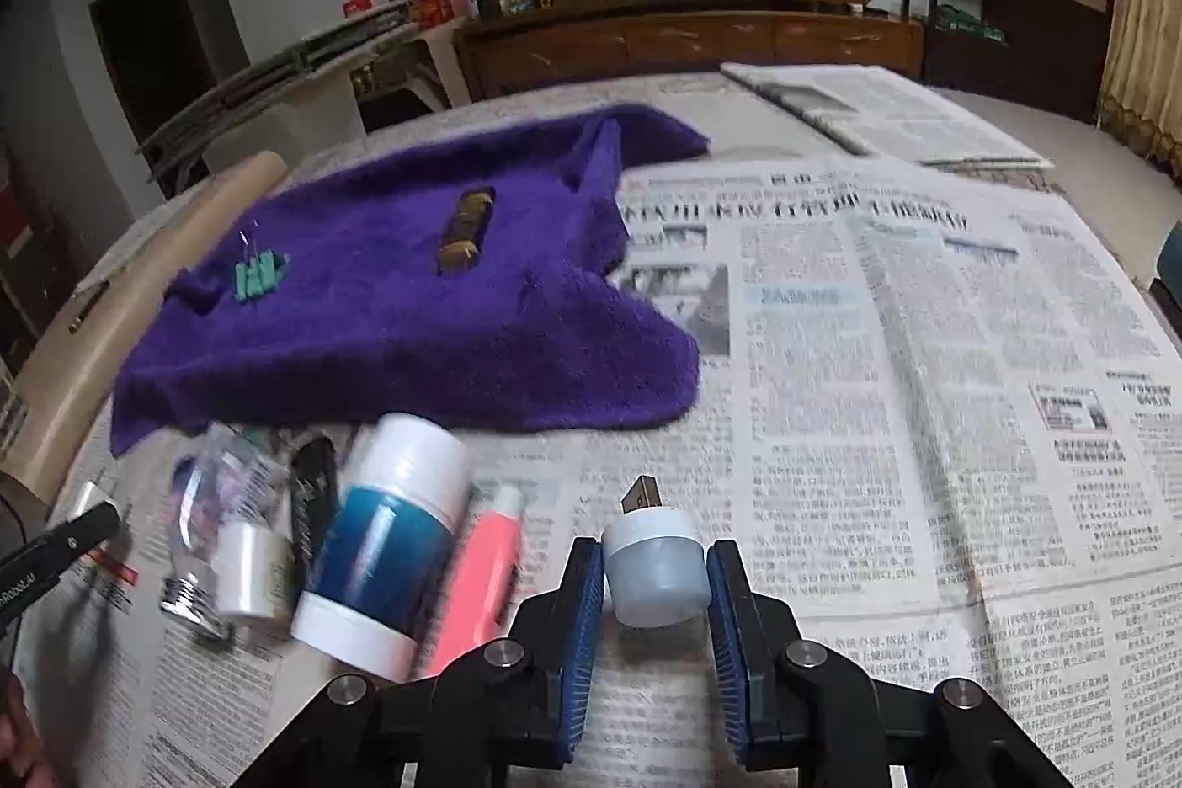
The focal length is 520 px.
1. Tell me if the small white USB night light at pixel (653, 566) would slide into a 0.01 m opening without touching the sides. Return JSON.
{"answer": false}
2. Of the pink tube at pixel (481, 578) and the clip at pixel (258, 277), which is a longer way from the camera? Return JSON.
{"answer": "clip"}
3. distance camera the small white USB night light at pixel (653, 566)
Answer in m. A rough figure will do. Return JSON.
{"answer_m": 0.11}
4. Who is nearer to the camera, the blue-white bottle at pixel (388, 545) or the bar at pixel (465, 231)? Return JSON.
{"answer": "blue-white bottle"}
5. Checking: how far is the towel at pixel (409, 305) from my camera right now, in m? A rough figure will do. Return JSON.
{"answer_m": 0.23}
